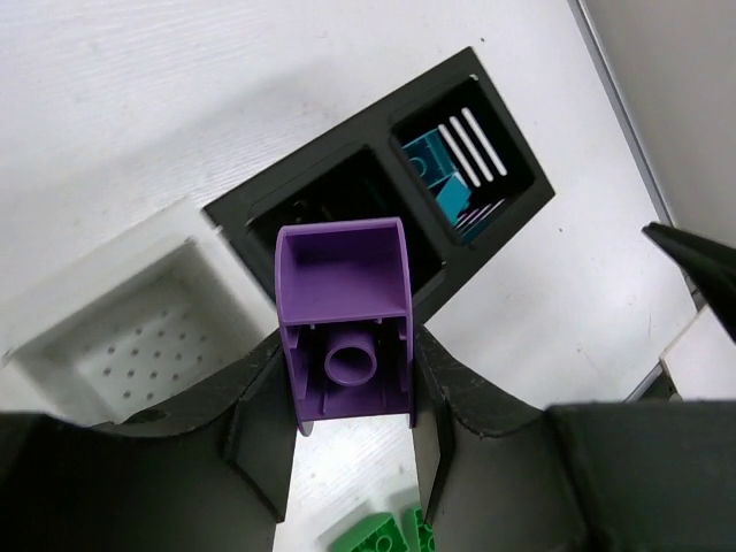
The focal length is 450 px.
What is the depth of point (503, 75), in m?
0.458
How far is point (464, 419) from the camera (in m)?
0.068
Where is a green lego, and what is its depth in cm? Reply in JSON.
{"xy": [376, 534], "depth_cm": 32.2}
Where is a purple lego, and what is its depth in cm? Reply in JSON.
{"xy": [343, 292], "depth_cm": 12.2}
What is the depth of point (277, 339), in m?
0.126
